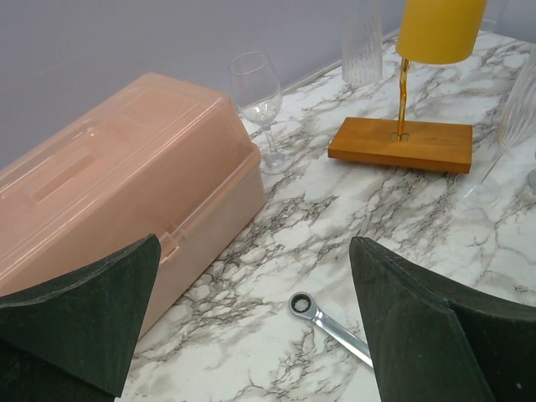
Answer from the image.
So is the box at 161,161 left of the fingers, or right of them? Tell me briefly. The side of the gripper that the box at 161,161 is on is the left.
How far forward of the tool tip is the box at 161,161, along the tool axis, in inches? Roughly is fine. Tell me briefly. The approach-axis offset between the TCP and the box at 161,161 is 8 in.
